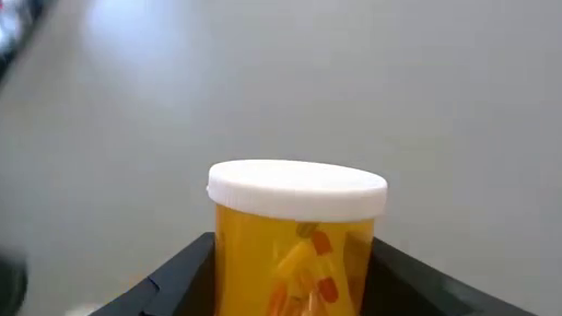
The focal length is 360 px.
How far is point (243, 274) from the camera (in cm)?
8.2
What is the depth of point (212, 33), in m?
0.30
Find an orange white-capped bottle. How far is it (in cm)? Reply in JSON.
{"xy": [287, 273], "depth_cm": 7.8}
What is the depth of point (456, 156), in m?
0.18
